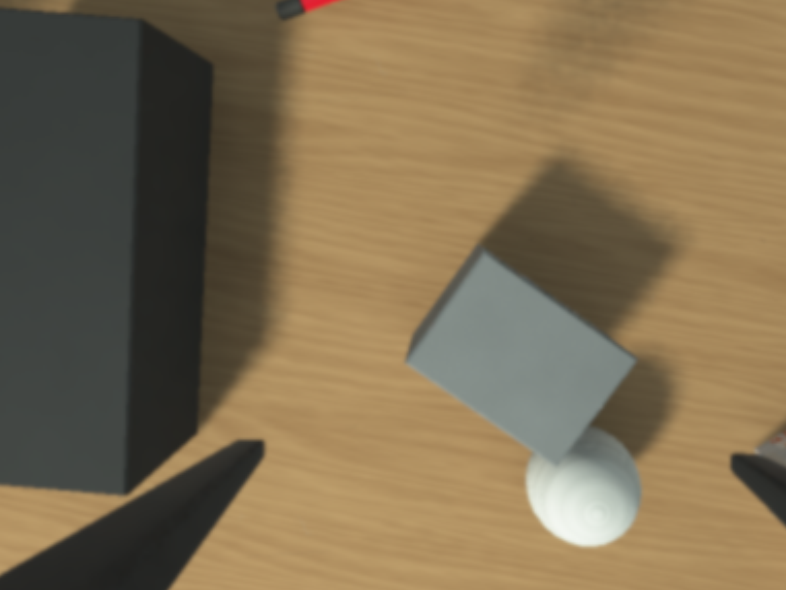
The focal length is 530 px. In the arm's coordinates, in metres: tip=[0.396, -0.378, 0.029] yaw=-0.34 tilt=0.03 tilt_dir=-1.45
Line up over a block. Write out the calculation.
Block: pixel (518, 355)
Going straight down, the gripper lands at: (477, 366)
Gap right in the image ≈ 0.014 m
Gap up in the image ≈ 0.004 m
Image right, in the arm's axes = (cos(yaw), sin(yaw)) = (cos(-0.34), sin(-0.34)) = (0.943, -0.333)
Image up, in the arm's axes = (-sin(yaw), cos(yaw)) = (0.333, 0.943)
Move = gap right · image right + gap up · image up = 0.014 · (0.943, -0.333) + 0.004 · (0.333, 0.943) = (0.015, -0.001) m
New position = tip + move = (0.396, -0.378) + (0.015, -0.001) = (0.411, -0.379) m
Length of the move = √(0.015² + (-0.001)²) = 0.015 m
Lined up before moving (within 0.02 m)? 0.015 < 0.02, so yes
